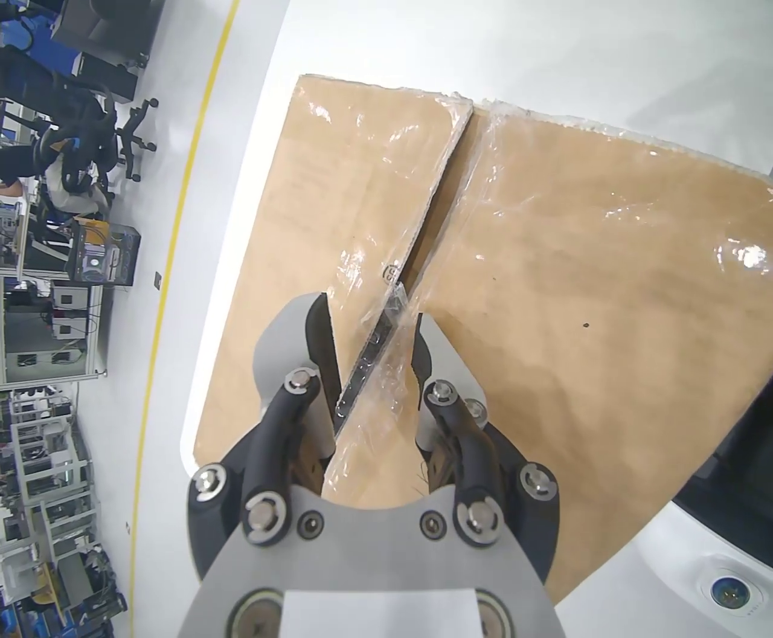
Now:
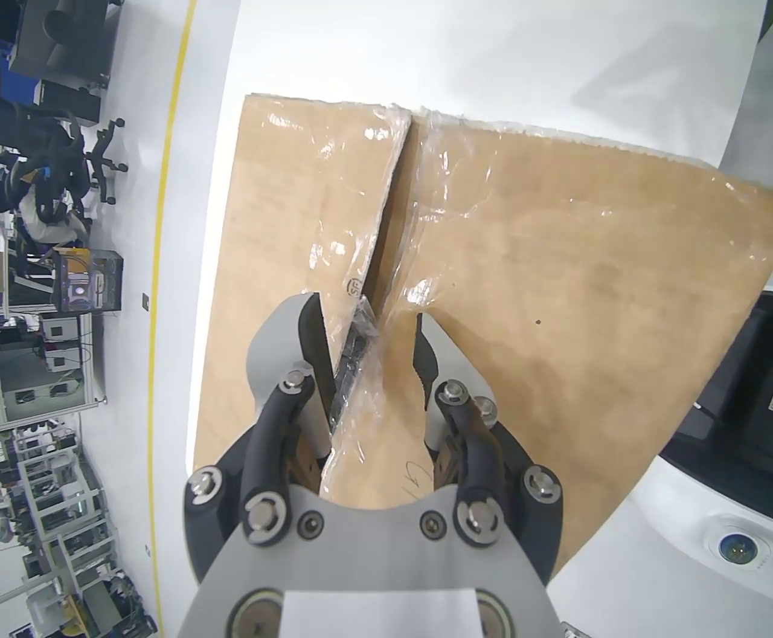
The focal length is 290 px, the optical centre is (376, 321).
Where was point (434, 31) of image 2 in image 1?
[485, 39]
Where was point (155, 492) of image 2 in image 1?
[143, 470]
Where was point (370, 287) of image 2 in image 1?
[405, 275]
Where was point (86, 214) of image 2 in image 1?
[109, 188]
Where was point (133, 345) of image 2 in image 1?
[140, 321]
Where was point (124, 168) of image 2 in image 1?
[153, 147]
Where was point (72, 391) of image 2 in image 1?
[74, 360]
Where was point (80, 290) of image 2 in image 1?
[94, 261]
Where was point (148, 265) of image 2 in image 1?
[165, 245]
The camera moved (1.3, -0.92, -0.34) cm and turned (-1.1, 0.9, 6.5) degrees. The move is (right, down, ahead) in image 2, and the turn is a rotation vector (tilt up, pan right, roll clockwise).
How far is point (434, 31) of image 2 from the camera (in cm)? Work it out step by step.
Match in image 1: (485, 39)
Lens distortion: too large to triangulate
Depth ≈ 25.6 cm
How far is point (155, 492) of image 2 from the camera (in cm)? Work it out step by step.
Match in image 1: (143, 470)
Lens distortion: too large to triangulate
Depth ≈ 230.6 cm
